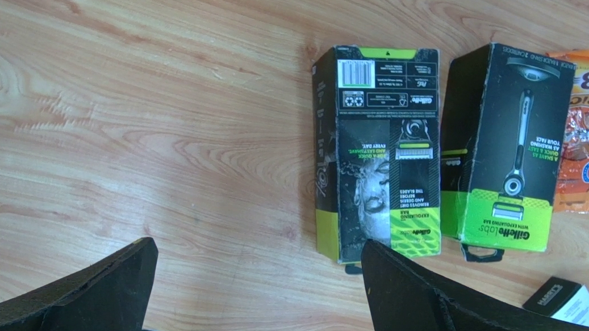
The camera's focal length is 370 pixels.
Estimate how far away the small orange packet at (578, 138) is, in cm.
39.5
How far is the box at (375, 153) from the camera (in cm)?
32.5
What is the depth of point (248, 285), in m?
0.349
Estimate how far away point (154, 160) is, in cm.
32.7
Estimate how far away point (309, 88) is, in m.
0.351
